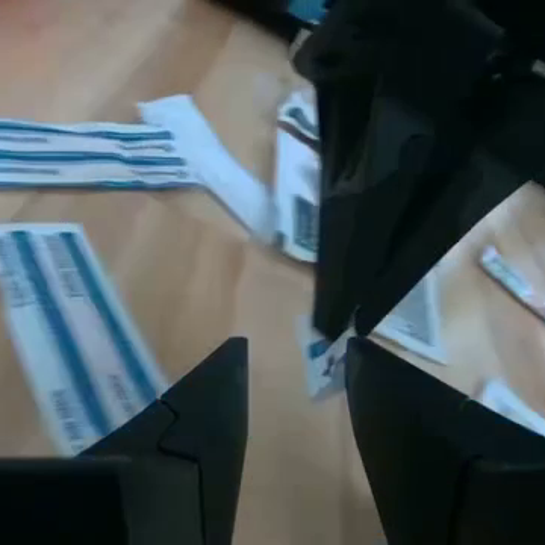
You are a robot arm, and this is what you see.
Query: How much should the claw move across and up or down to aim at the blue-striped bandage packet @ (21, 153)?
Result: left 9.6 cm, up 3.7 cm
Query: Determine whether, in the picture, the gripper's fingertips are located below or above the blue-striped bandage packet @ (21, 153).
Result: below
